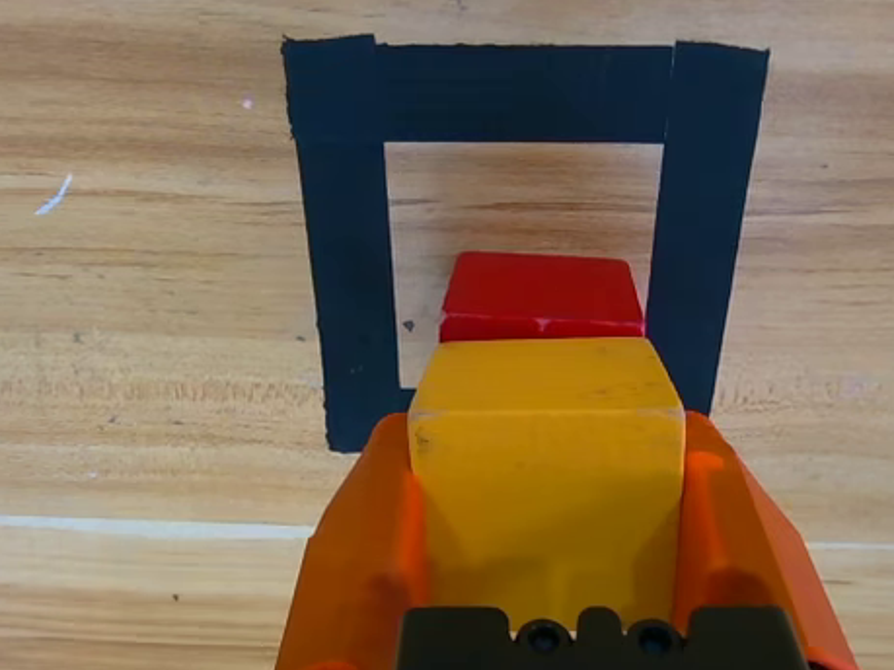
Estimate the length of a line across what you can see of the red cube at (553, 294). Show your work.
Actual size ≈ 4.0 cm
Edge pixels: (444, 297), (636, 293)
Apparent size = √((636 - 444)² + (297 - 293)²) = 192 px
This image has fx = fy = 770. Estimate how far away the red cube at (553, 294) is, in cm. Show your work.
Depth = focal length × actual size / apparent size = 770 × 4.0 / 192 = 16.0 cm
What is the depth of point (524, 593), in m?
0.128
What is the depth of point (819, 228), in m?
0.176
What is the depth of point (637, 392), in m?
0.122
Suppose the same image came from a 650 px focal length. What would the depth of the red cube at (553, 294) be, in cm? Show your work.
Depth = focal length × actual size / apparent size = 650 × 4.0 / 192 = 13.5 cm
